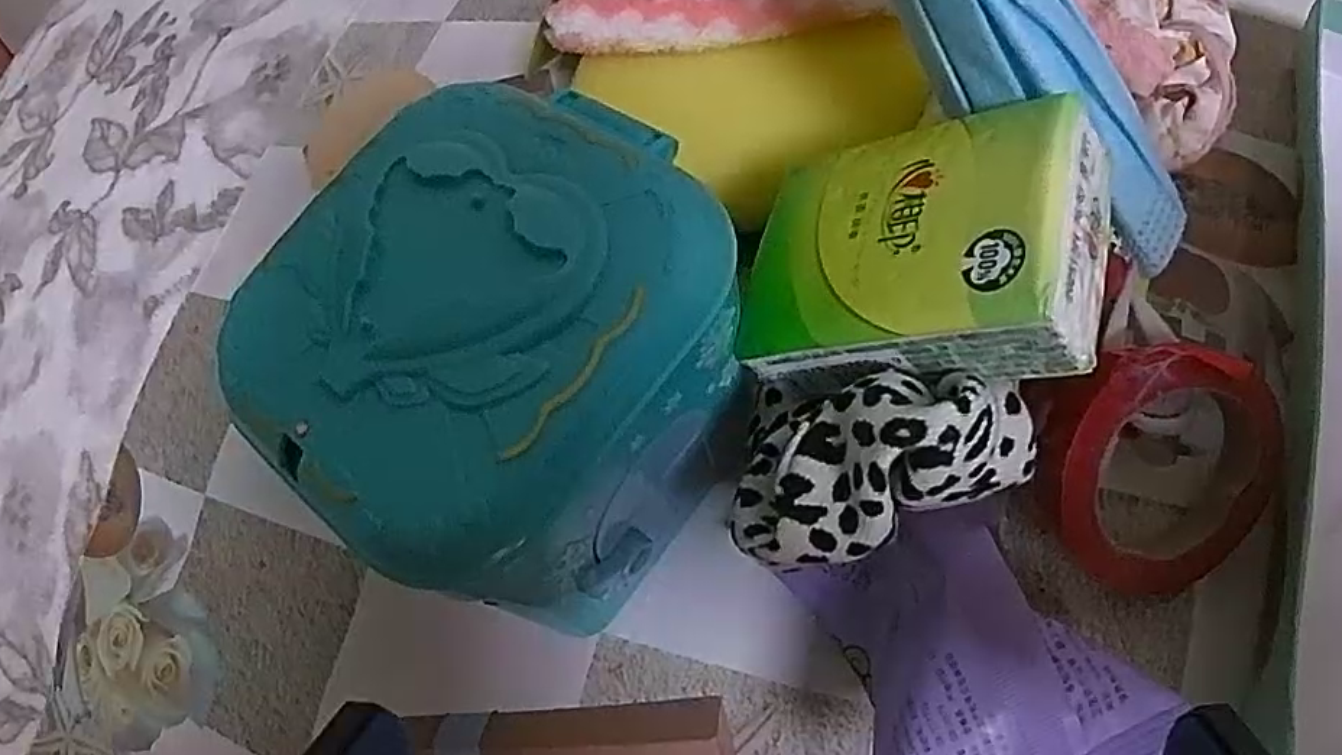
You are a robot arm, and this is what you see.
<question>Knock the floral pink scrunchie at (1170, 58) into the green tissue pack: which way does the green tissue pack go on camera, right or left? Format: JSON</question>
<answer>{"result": "left"}</answer>
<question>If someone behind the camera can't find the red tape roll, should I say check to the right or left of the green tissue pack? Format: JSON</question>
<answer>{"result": "right"}</answer>
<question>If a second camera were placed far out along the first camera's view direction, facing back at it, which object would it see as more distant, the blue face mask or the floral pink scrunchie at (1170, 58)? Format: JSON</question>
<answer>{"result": "the blue face mask"}</answer>
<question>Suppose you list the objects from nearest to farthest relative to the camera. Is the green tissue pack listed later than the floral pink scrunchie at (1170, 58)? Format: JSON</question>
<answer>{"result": "no"}</answer>
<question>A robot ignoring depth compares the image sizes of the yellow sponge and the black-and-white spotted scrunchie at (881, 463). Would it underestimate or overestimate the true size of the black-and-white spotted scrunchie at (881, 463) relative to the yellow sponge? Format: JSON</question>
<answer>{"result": "overestimate"}</answer>
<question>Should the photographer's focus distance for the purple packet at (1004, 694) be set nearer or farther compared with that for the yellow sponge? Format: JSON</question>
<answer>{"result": "nearer"}</answer>
